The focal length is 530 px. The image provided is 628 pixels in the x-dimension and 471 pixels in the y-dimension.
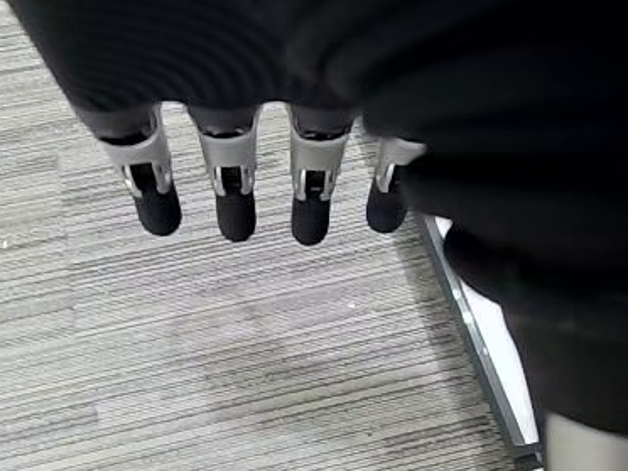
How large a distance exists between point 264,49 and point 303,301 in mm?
611

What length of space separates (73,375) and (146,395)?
0.094 metres

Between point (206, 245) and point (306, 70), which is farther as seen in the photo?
point (206, 245)

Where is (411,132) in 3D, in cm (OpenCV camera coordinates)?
(1.2, -1.2, 6.6)

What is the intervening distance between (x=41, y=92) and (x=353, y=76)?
3.003ft

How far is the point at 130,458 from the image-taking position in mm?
565

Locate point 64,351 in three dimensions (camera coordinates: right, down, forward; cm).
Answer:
(-30.7, 14.4, 62.8)

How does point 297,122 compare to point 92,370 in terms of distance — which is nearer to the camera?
point 297,122

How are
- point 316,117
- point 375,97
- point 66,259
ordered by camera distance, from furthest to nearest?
point 66,259
point 316,117
point 375,97

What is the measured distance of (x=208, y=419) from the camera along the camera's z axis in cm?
59.1

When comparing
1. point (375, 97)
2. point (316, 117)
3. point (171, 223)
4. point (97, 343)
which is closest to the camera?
point (375, 97)

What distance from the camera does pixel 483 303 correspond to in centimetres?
51.9

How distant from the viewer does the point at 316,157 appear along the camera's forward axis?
0.157 metres

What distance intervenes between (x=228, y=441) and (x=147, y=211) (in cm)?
46.5

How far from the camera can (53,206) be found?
738mm

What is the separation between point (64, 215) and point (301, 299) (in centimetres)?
35.1

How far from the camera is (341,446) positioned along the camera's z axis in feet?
1.903

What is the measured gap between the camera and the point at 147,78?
80mm

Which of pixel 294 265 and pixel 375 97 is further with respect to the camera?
pixel 294 265

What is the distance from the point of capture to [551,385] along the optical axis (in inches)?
2.42

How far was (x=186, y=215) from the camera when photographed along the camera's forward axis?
29.02 inches

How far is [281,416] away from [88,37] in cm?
57.6

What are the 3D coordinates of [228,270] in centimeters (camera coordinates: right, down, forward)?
(-11.3, 4.8, 69.4)
